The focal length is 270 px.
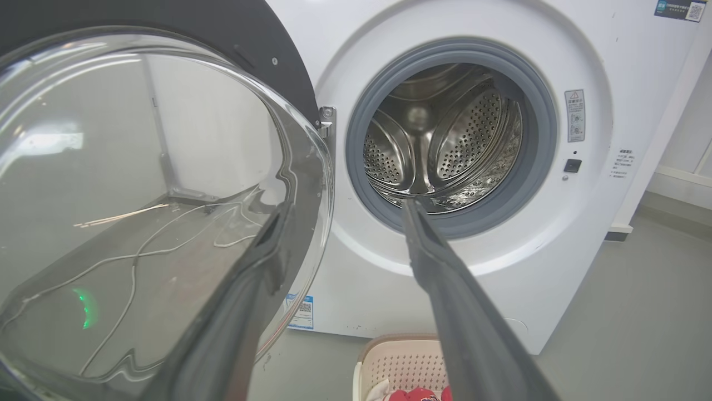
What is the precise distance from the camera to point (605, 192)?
43.7cm

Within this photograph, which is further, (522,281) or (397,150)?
(397,150)

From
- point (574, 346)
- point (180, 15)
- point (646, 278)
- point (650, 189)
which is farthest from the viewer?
point (650, 189)

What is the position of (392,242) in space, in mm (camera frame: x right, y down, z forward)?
(75, 98, 542)

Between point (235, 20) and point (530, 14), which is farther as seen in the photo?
point (530, 14)

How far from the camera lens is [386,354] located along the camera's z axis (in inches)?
20.55

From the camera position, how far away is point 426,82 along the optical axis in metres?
0.757

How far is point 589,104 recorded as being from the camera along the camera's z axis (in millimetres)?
402

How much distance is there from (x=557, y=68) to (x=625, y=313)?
2.771ft

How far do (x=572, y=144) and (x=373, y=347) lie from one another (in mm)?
488

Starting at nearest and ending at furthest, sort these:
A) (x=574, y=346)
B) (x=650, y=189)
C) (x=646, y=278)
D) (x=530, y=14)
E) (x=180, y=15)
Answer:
(x=180, y=15) → (x=530, y=14) → (x=574, y=346) → (x=646, y=278) → (x=650, y=189)

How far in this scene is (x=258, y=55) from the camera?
0.923ft

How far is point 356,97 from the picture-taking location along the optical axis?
439 mm

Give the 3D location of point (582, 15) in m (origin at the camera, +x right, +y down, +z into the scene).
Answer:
(0.304, -0.238, 0.345)

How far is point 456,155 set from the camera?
0.873m

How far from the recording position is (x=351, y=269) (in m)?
0.558

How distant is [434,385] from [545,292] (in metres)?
0.294

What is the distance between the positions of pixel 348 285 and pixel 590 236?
0.464 meters

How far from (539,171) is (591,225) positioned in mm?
141

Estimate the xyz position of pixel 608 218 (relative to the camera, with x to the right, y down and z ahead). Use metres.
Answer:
(0.440, 0.044, 0.456)

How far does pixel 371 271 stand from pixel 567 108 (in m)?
0.437

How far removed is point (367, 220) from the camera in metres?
0.530

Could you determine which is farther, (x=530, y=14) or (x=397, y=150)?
(x=397, y=150)
